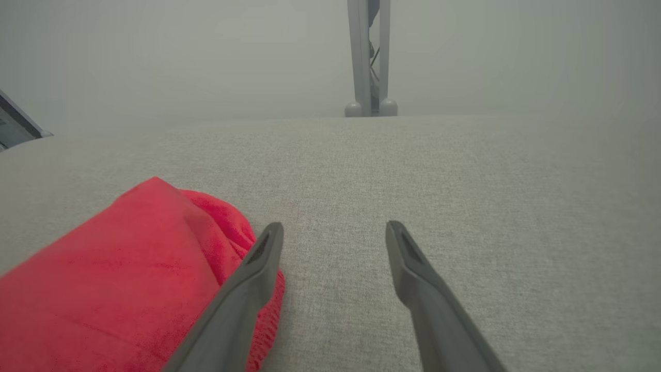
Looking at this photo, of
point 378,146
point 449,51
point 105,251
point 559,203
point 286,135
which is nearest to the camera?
point 105,251

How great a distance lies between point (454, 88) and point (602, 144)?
33.2 centimetres

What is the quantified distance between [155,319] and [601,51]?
2.206 ft

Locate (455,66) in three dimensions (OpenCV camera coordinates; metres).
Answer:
(0.240, -0.224, 0.478)

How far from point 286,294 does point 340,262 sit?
37 mm

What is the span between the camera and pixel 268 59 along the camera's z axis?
1.702ft

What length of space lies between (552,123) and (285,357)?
0.309m

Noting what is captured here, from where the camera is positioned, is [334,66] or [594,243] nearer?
[594,243]

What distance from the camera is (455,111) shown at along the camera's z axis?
54.3cm

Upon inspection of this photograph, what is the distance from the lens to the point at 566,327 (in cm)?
12.1

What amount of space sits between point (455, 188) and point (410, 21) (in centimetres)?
37.9

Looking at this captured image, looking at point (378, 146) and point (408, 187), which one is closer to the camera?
point (408, 187)

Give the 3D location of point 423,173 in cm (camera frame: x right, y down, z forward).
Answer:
(7.7, -0.9, 21.0)

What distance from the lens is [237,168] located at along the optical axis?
0.245 meters

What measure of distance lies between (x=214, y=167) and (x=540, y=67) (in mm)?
567

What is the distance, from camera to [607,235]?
0.152m

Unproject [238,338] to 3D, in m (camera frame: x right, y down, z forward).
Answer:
(-0.023, 0.039, 0.064)

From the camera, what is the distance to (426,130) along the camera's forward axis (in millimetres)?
259

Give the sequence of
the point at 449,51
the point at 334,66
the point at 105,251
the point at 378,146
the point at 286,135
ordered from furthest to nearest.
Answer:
the point at 334,66 → the point at 449,51 → the point at 286,135 → the point at 378,146 → the point at 105,251

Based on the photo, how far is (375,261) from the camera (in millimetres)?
158

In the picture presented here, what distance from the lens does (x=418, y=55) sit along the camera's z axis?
1.561ft

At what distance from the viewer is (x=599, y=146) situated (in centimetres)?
21.4
